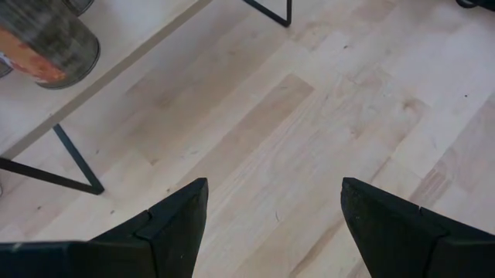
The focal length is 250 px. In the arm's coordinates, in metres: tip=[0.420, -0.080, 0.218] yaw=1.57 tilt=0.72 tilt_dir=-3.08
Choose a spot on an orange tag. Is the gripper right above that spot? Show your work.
Orange tag: at (21, 57)
Going straight down, the gripper lands at: (268, 221)
Gap right in the picture ≈ -0.204 m
Gap up in the picture ≈ 0.121 m
Picture right, in the arm's axes = (cos(yaw), sin(yaw)) = (cos(1.57), sin(1.57)) = (0.001, 1.000)
Picture up, in the arm's axes = (-sin(yaw), cos(yaw)) = (-1.000, 0.001)
Move = gap right × picture right + gap up × picture up = -0.204 × (0.001, 1.000) + 0.121 × (-1.000, 0.001) = (-0.121, -0.204) m
Goal = tip + move = (0.420, -0.080) + (-0.121, -0.204) = (0.299, -0.284) m
Length of the move = √((-0.121)² + (-0.204)²) = 0.237 m
Lined up (within 0.02 m)? 0.237 ≥ 0.02, so no
